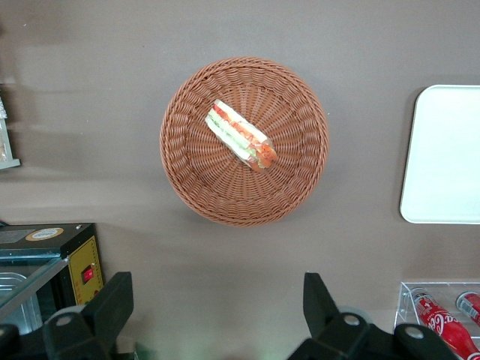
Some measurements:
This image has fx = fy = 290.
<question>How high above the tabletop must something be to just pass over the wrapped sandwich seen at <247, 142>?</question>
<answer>approximately 131 millimetres</answer>
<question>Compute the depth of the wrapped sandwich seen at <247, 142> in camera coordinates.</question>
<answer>approximately 433 millimetres</answer>
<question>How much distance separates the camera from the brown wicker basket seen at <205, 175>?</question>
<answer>approximately 561 millimetres</answer>
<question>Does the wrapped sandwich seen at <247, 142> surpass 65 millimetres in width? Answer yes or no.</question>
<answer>no</answer>
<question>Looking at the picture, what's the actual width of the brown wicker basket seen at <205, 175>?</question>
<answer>approximately 292 millimetres</answer>
